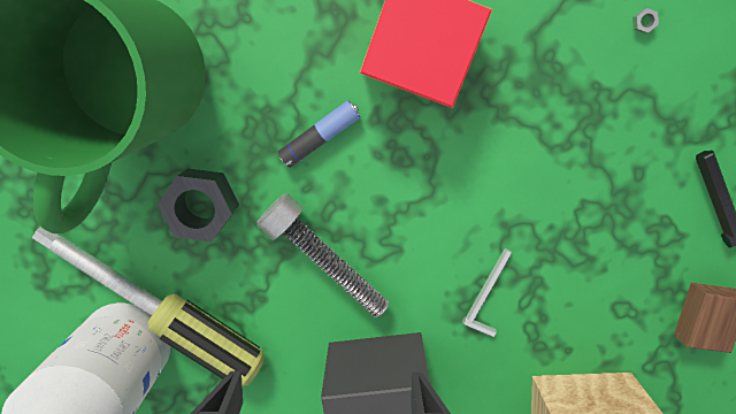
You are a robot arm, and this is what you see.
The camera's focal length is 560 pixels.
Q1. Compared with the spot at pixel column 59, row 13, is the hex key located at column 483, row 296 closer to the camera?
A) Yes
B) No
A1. B

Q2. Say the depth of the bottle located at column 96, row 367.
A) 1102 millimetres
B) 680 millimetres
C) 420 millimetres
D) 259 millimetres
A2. D

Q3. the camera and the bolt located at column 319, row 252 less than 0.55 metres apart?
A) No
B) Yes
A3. B

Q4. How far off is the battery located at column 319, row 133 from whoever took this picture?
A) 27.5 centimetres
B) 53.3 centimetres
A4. A

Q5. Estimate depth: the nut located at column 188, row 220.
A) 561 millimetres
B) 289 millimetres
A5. B

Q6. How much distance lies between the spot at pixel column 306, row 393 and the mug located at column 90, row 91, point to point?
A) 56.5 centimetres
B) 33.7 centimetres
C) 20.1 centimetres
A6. C

